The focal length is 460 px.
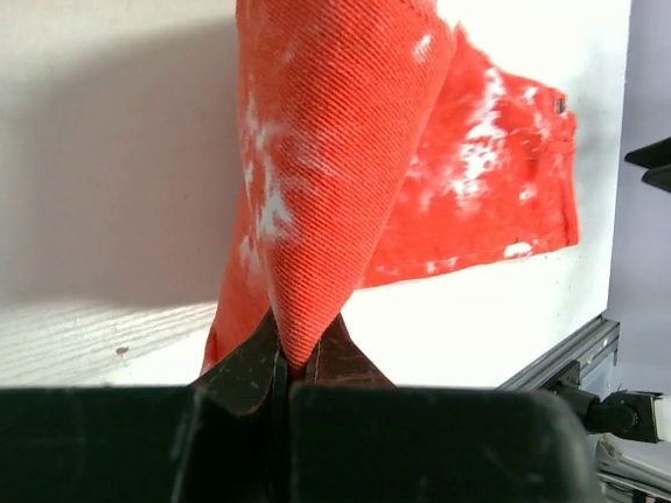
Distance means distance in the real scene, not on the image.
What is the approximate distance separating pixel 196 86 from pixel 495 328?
17.97 inches

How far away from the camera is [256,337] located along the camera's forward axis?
0.107 meters

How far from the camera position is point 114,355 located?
264 mm

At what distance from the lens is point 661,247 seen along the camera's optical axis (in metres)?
0.824

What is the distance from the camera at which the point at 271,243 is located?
10.0cm

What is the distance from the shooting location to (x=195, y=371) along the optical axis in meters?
0.301

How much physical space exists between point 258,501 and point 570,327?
794 millimetres

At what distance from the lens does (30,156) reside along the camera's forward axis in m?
0.224

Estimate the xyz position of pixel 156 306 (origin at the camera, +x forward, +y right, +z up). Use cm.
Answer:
(27.8, -11.0, -3.4)

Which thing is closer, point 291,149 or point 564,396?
point 291,149

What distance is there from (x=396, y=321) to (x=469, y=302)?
13.0 centimetres

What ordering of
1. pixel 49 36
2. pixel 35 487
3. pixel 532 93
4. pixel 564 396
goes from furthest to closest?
pixel 564 396 > pixel 532 93 > pixel 49 36 > pixel 35 487

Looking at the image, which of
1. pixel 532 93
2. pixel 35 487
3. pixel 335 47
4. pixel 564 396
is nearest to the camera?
pixel 35 487

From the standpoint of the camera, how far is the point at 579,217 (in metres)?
0.710

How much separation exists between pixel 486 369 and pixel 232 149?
0.434 m

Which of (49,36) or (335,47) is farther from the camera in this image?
(49,36)

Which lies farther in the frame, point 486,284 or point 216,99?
point 486,284

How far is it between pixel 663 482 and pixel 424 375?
68.3 centimetres

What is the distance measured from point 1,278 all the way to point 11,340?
33 millimetres

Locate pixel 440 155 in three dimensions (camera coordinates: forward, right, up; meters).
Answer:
(0.430, 0.098, 0.089)

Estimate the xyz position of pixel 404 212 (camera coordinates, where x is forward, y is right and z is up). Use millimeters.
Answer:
(404, 60, 34)

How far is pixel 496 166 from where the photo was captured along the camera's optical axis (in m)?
0.499

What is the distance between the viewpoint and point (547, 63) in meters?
0.578
